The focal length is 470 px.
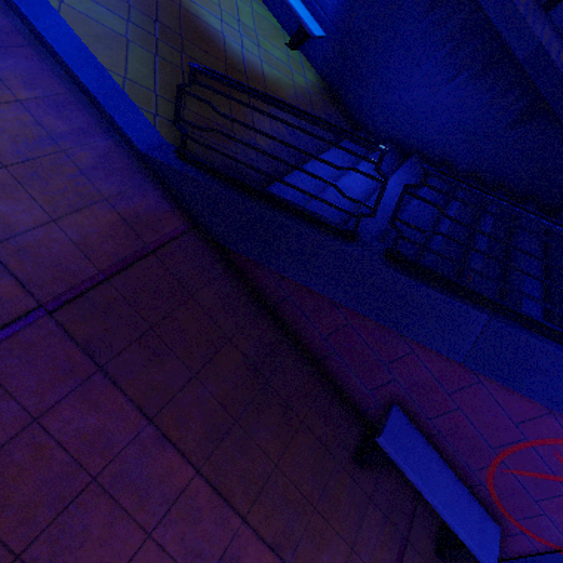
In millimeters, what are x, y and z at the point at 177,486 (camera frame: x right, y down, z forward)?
(-945, 1946, 4847)

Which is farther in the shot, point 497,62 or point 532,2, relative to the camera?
point 497,62

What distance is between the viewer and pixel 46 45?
6.31 m

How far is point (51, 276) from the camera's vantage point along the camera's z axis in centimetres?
505

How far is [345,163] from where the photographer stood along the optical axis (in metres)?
9.70

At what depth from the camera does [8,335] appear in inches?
180

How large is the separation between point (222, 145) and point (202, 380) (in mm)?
3813

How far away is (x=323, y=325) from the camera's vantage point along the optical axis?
642 cm

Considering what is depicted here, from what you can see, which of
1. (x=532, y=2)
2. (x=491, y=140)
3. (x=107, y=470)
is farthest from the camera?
(x=491, y=140)

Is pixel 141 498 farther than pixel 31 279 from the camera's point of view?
No

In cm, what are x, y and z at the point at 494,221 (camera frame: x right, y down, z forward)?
(409, -116, 851)

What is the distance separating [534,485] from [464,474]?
36.3 inches

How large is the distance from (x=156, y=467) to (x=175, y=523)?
1.75ft

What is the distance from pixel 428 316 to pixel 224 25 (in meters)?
7.27

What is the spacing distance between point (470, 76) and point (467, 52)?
0.49 m

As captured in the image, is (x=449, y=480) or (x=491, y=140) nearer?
(x=449, y=480)

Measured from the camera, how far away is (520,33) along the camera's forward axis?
345 inches

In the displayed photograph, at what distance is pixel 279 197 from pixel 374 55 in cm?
621

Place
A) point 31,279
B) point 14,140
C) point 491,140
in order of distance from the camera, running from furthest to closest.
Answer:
point 491,140 > point 14,140 > point 31,279

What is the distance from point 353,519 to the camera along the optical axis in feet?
19.5

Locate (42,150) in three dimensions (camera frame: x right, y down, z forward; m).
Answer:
(-2.57, -1.47, 5.65)

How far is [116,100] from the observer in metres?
6.54

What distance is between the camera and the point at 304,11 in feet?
34.6
